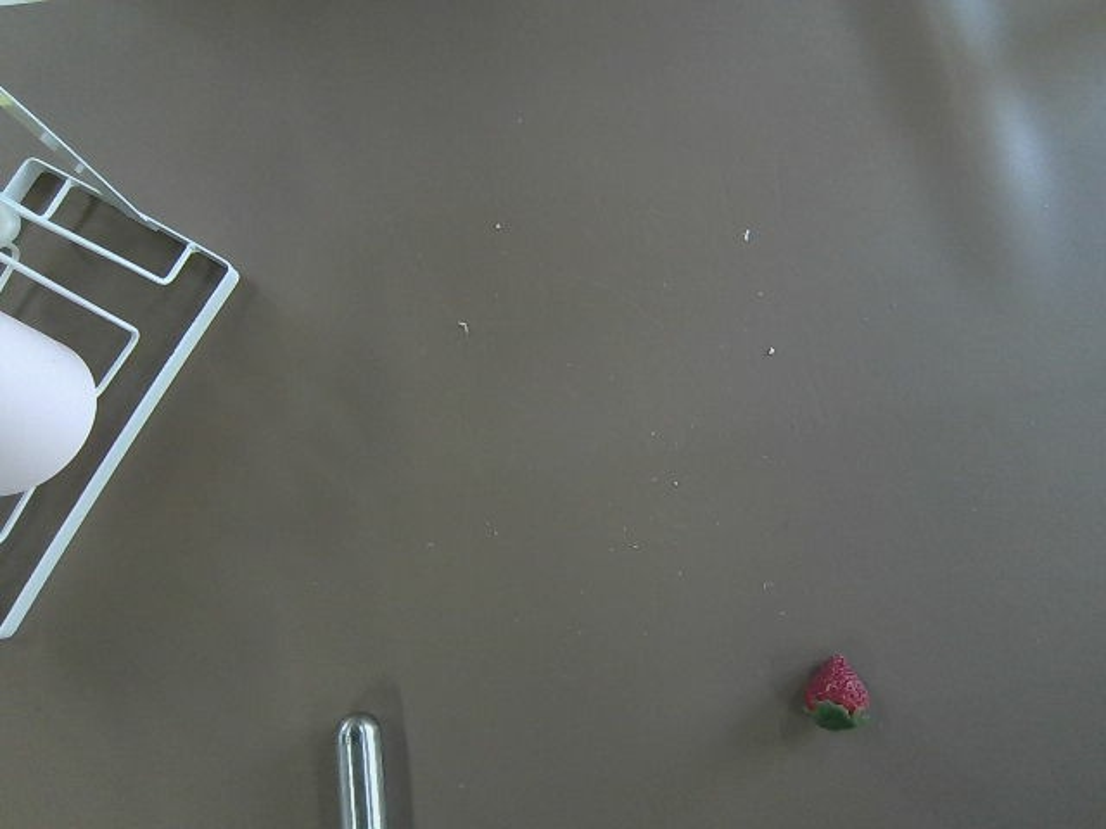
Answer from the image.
Prompt: I'm curious how wide the strawberry at x=835, y=689 is. Measure in centimetres. Digits only.
Response: 3.1

